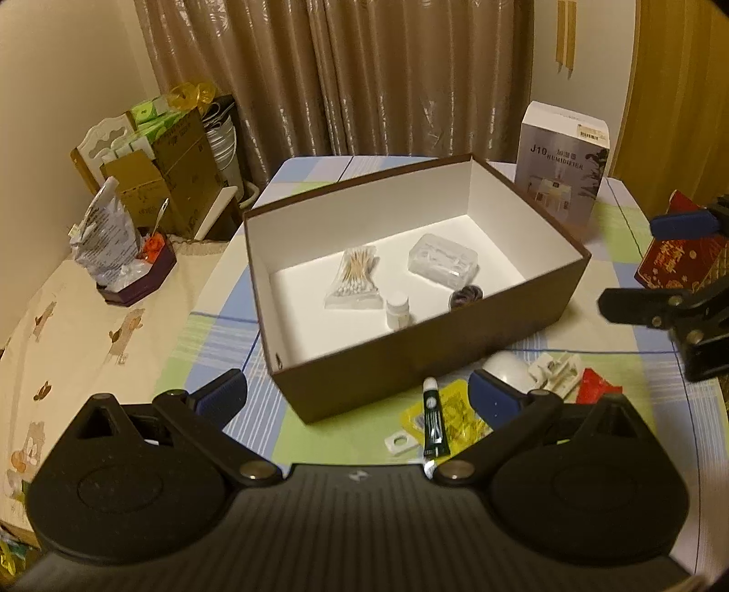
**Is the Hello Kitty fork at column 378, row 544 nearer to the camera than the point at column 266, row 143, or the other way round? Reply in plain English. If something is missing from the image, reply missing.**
missing

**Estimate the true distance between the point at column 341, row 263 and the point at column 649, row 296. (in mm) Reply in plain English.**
Straight line: 372 millimetres.

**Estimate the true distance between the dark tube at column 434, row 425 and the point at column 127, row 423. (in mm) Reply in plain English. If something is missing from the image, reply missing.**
Roughly 286 millimetres in a straight line.

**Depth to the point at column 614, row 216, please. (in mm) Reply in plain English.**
531 millimetres, roughly.

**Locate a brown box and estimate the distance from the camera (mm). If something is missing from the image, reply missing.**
column 409, row 360, 308 millimetres

